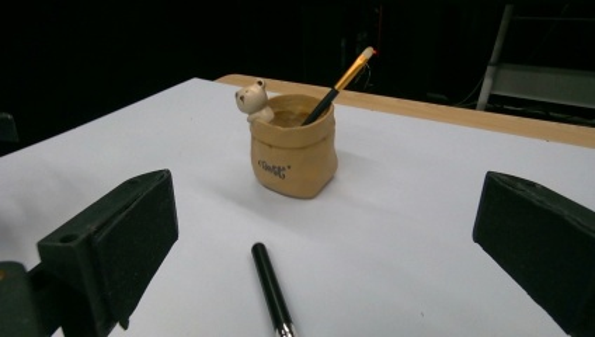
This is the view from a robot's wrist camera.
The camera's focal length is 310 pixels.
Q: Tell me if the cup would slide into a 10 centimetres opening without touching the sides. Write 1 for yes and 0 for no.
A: 1
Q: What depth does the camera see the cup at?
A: Around 25 centimetres.
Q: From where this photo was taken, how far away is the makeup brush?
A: Around 27 centimetres.
